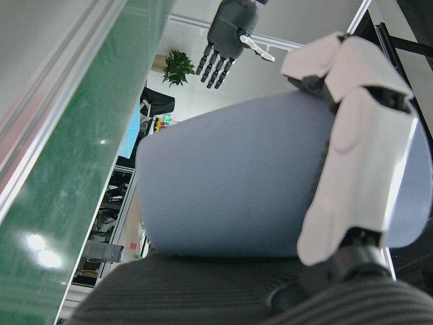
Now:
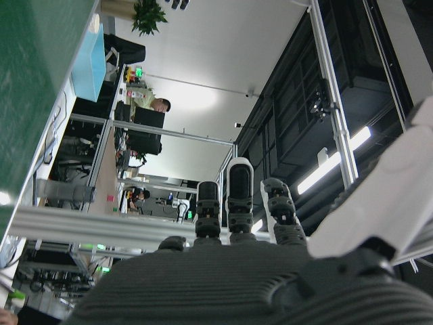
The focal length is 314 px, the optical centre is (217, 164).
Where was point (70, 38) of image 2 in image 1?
[118, 134]
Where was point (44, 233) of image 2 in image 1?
hidden
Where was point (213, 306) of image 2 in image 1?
on the gripper
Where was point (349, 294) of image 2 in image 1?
on the gripper
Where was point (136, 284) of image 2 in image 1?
on the gripper
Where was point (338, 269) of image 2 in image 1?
on the gripper
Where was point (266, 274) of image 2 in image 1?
on the gripper
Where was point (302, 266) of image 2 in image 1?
on the gripper
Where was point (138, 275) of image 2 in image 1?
on the gripper
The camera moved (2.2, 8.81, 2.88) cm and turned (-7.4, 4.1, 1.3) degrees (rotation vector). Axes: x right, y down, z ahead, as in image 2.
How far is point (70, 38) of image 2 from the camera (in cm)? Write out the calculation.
Match in image 1: (118, 134)
Lens distortion: small
With the camera's turn undone = (118, 134) rotated by (7.4, -4.1, -1.3) degrees = (89, 94)
Shift in y = 94 − 38 = 56 px
Pixels from centre = 94 − 164 = -70 px
Depth = (focal length × move down − pixels from centre × move ahead) ÷ shift = (314 × 8.81 − (-70) × 2.88) ÷ 56 = (2766.34 − (-201.6)) ÷ 56 = 2967.94 ÷ 56 = 53.0 cm
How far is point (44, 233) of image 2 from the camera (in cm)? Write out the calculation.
Match in image 1: hidden, so can't triangulate
Depth ≈ 60.4 cm
